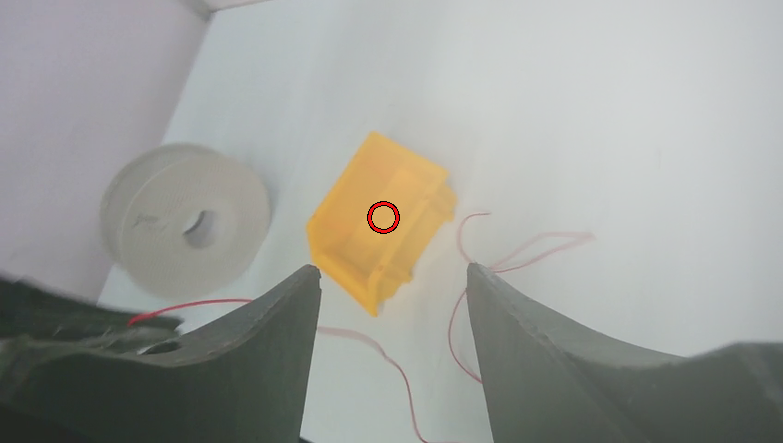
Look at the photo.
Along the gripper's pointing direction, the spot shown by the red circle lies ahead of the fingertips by 253 mm.
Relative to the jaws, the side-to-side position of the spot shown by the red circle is 15 mm left.
